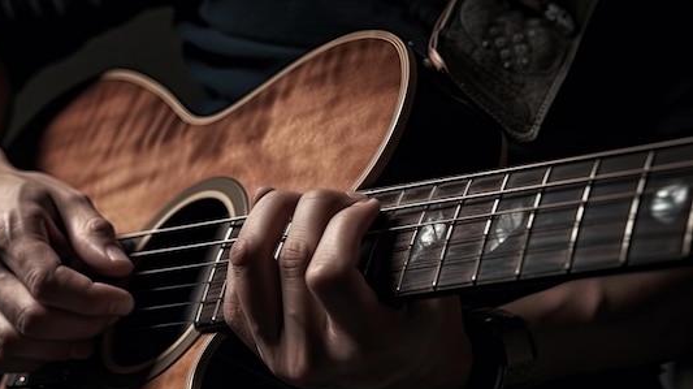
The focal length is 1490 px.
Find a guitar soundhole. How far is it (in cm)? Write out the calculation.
Position in the image: (168, 282)
Endpoints: (128, 366), (208, 199)
Size in pixels = √((208 − 128)² + (366 − 199)²) = 185 px
True size ≈ 10.4 cm
Distance from the camera = focal length × true size / size in pixels = 1490 × 10.4 / 185 = 83.8 cm
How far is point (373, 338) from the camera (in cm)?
68.5
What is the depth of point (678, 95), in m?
0.866
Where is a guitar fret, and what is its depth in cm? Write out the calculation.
Position in the image: (580, 217)
Endpoints: (566, 271), (597, 159)
Size in pixels = √((597 − 566)² + (271 − 159)²) = 116 px
True size ≈ 4.9 cm
Distance from the camera = focal length × true size / size in pixels = 1490 × 4.9 / 116 = 62.9 cm
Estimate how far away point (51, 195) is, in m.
0.883
